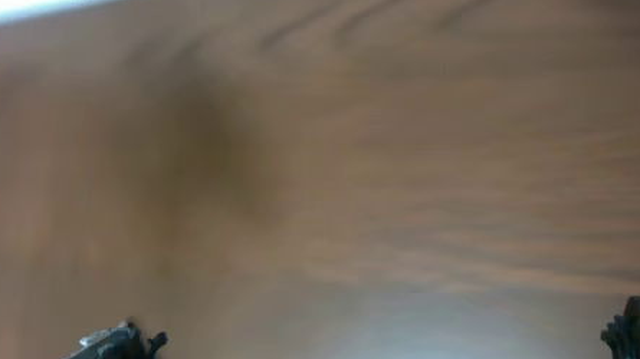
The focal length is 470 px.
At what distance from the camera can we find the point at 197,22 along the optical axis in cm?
57.3

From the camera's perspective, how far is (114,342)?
8.9cm

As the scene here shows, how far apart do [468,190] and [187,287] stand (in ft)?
1.058

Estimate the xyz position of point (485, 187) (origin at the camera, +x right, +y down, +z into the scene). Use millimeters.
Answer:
(147, 7, 403)

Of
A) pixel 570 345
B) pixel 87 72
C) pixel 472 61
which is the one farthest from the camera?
pixel 87 72

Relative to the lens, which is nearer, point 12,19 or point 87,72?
point 87,72

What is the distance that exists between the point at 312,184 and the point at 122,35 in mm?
346

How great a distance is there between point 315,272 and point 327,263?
1.5cm

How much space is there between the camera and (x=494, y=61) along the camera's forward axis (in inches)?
16.25

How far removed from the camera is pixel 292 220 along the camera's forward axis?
483mm

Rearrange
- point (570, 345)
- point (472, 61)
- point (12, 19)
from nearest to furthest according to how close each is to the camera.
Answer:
1. point (570, 345)
2. point (472, 61)
3. point (12, 19)

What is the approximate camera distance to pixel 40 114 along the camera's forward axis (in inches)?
26.63

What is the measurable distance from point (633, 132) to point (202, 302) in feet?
1.473

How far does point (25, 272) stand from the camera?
64.9 centimetres

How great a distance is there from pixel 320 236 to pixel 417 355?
145mm

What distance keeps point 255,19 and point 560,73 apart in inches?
13.02

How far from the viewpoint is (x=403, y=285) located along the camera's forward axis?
424 mm

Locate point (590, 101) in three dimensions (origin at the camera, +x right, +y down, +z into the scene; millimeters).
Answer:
(228, -66, 373)

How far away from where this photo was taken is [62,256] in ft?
2.041

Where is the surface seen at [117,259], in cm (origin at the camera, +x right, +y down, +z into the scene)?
(-24.0, 9.6, 58.1)

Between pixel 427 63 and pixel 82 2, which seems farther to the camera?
pixel 82 2

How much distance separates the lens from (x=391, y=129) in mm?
448
